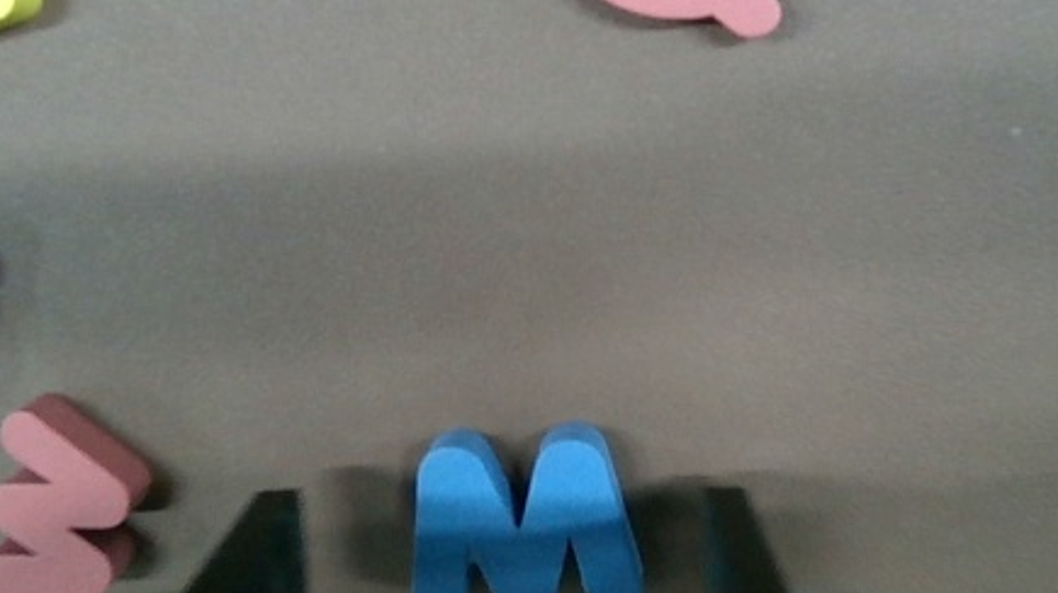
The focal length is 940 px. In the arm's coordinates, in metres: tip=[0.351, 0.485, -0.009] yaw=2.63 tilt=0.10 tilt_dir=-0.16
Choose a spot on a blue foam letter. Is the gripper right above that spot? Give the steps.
Blue foam letter: pixel (465, 526)
Going straight down, the gripper lands at: (503, 521)
Gap right in the picture ≈ -0.004 m
Gap up in the picture ≈ 0.008 m
Picture right, in the arm's axes = (cos(yaw), sin(yaw)) = (cos(2.63), sin(2.63)) = (-0.872, 0.490)
Picture up, in the arm's axes = (-sin(yaw), cos(yaw)) = (-0.490, -0.872)
Move = gap right × picture right + gap up × picture up = -0.004 × (-0.872, 0.490) + 0.008 × (-0.490, -0.872) = (0.000, -0.009) m
New position = tip + move = (0.351, 0.485) + (0.000, -0.009) = (0.351, 0.476) m
Distance to move = √(0.000² + (-0.009)²) = 0.009 m
Lined up (within 0.02 m)? 0.009 < 0.02, so yes
